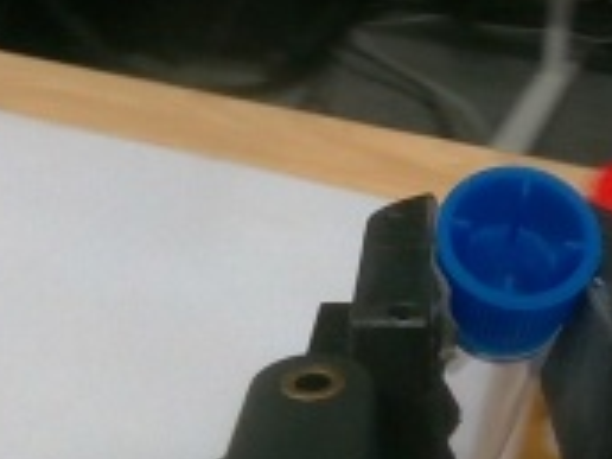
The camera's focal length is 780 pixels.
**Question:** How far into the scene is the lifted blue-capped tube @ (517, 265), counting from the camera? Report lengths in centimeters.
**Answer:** 9.5cm.

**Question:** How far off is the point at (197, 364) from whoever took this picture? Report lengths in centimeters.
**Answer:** Roughly 34.9cm.

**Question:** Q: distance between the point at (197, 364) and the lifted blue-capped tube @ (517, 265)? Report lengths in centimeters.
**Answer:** Straight line: 26.9cm.

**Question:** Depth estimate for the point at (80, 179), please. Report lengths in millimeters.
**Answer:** It's about 471mm away.

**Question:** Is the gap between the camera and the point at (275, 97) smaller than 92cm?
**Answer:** no

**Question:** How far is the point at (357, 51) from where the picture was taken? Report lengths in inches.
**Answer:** Its depth is about 77.3in.

